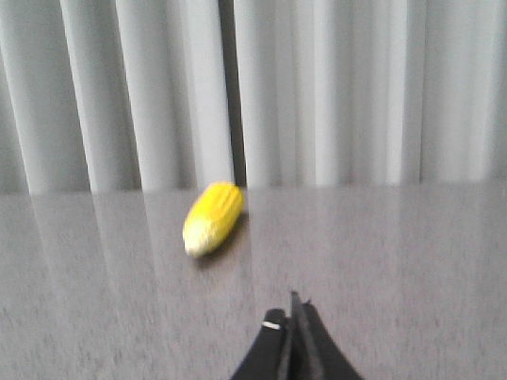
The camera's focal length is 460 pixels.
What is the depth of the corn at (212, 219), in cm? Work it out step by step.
Actual size: about 5.0 cm
Endpoints: (191, 207), (230, 230)
Size in pixels = sqrt((230 - 191)^2 + (230 - 207)^2) = 45 px
Distance from the camera = focal length * actual size / size in pixels = 460 * 5.0 / 45 = 51.1 cm
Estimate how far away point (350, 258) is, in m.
0.468
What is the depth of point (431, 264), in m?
0.447
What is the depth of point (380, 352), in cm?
31.6
